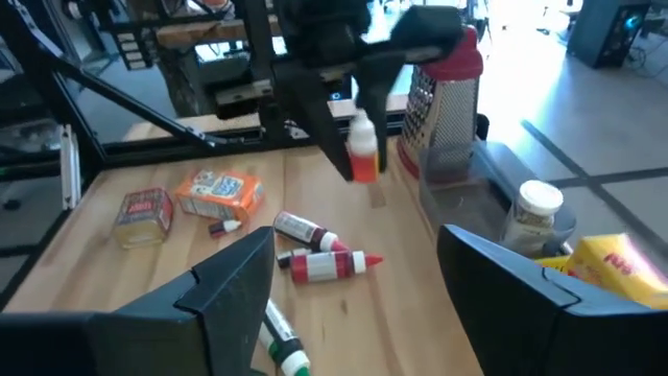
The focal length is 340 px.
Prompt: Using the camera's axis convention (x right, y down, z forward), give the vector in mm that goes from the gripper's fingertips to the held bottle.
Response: [8, -42, 100]

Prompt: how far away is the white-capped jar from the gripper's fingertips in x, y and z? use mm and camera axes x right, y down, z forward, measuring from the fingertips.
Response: [217, 10, 267]

